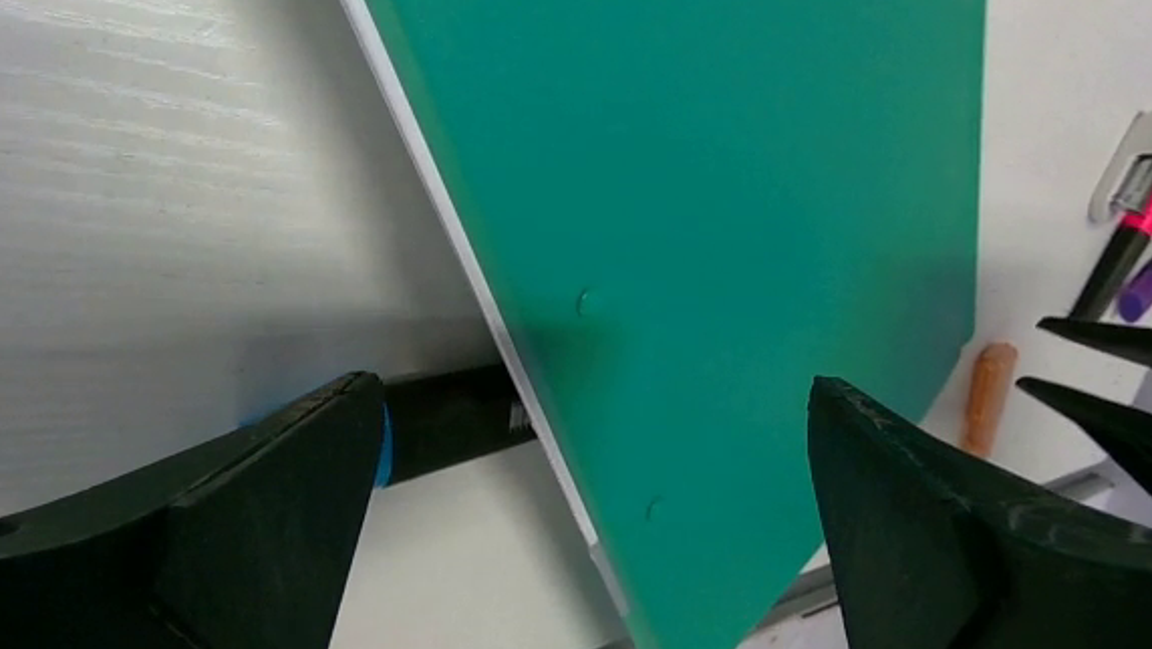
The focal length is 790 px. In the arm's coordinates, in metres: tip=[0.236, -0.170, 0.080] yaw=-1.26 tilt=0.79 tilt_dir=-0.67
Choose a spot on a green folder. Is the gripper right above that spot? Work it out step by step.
Green folder: pixel (671, 45)
Spot straight below the gripper: (482, 316)
Error right in the image: about 0.063 m
Error up in the image: about 0.050 m
Image right, in the arm's axes = (cos(yaw), sin(yaw)) = (cos(-1.26), sin(-1.26)) = (0.306, -0.952)
Image up, in the arm's axes = (-sin(yaw), cos(yaw)) = (0.952, 0.306)
Move = error right * image right + error up * image up = 0.063 * (0.306, -0.952) + 0.050 * (0.952, 0.306) = (0.067, -0.045) m
New position = tip + move = (0.236, -0.170) + (0.067, -0.045) = (0.303, -0.215) m
Distance to move = sqrt(0.067^2 + (-0.045)^2) = 0.081 m
Lined up (within 0.02 m)? 0.081 >= 0.02, so no
